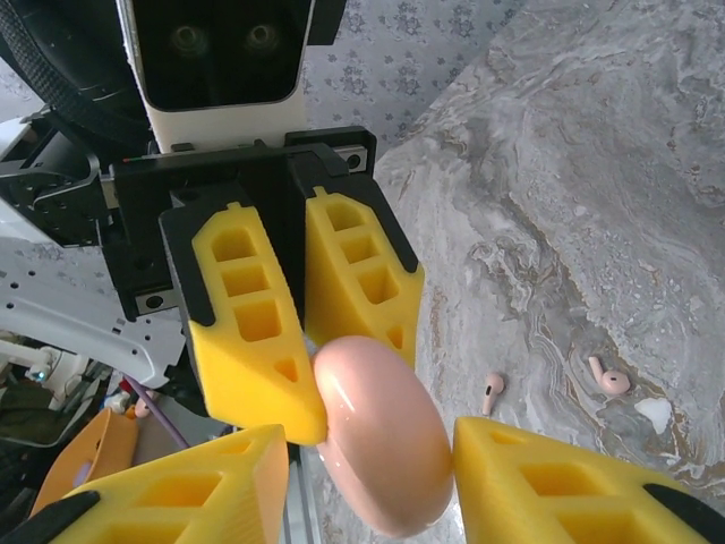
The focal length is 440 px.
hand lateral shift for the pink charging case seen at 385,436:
right by 3mm
